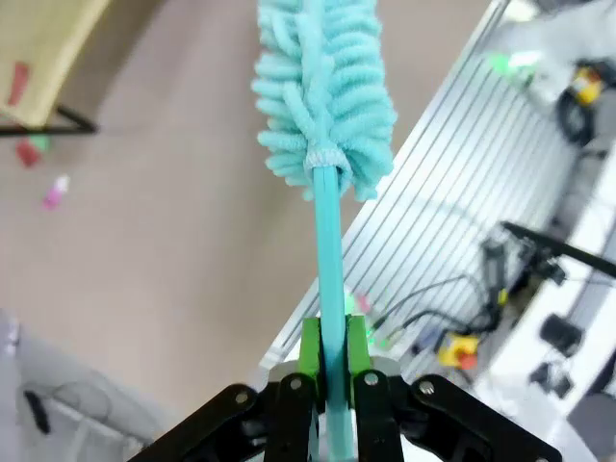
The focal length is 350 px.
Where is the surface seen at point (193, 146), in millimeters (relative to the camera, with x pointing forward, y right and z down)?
(448, -161, -122)

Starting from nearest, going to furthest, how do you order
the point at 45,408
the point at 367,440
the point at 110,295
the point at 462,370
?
the point at 367,440
the point at 110,295
the point at 462,370
the point at 45,408

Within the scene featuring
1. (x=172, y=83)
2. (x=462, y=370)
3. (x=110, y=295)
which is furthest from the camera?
(x=462, y=370)

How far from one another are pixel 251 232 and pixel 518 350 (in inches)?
26.27

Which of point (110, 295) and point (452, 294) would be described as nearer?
point (110, 295)

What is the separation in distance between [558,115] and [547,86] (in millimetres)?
111

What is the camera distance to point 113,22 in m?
0.38

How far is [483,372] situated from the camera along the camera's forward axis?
695mm

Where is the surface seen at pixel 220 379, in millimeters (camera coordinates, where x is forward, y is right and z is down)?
(557, -157, 247)

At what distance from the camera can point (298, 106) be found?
13.0cm

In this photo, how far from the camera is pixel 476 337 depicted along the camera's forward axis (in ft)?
2.49

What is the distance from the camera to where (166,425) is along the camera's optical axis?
1.57 m

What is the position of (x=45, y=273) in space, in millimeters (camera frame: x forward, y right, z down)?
(451, -434, 61)

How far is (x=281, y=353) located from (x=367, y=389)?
0.65 metres

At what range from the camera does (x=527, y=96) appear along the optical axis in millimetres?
653

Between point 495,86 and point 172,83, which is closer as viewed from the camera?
point 172,83

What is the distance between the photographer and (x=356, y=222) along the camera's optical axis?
665mm

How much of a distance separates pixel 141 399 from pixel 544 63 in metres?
2.05

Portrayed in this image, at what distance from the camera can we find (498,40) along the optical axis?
61.2cm

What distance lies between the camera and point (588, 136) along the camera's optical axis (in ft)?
2.27

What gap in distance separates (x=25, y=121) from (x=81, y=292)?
1.013ft

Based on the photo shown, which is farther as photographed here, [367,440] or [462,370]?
[462,370]

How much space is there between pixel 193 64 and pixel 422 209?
49.9 centimetres
